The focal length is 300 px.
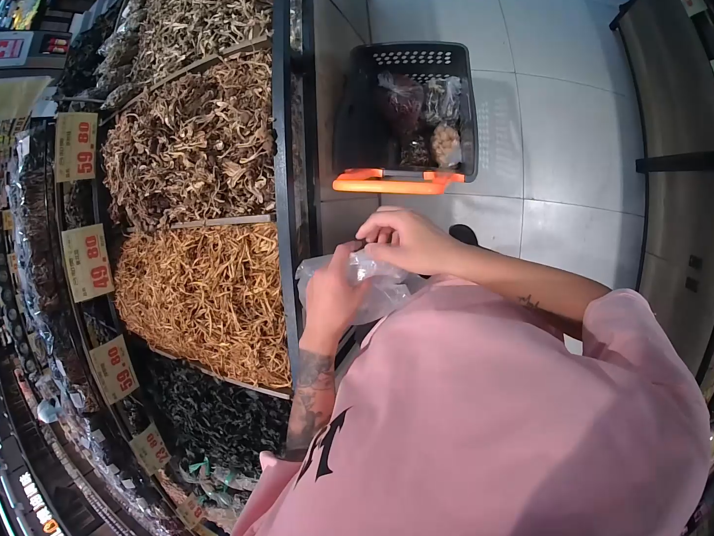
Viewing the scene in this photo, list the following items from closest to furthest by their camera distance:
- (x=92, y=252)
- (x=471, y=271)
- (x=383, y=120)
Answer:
(x=471, y=271) < (x=92, y=252) < (x=383, y=120)

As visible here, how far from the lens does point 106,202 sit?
2.406ft

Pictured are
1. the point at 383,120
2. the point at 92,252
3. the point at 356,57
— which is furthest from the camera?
the point at 383,120

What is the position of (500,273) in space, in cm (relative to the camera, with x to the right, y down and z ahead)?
(16.9, 0.6, 32.6)

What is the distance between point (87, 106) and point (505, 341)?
4.080 ft

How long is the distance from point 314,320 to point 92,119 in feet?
3.035

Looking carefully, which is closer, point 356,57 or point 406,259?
point 406,259

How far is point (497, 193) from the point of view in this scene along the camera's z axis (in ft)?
4.024

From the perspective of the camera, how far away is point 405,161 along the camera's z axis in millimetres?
1208

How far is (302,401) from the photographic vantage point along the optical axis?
1.270 feet

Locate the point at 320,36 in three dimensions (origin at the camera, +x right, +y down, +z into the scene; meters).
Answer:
(-0.088, -0.637, 0.644)

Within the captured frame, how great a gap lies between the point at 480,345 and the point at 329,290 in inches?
8.35

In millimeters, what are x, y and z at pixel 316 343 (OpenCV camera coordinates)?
(-53, 101, 390)

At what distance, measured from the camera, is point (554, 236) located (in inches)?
47.81

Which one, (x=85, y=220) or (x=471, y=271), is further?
(x=85, y=220)

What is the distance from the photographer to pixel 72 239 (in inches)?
22.19

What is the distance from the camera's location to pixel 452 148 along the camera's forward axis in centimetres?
105.5

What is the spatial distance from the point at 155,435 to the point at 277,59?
131.7 centimetres

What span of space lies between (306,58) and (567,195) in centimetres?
129.5

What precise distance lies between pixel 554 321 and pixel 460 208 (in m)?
1.046

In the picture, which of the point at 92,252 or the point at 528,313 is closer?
the point at 528,313

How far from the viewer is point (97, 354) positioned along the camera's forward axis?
654mm

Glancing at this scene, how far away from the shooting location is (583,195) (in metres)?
1.168
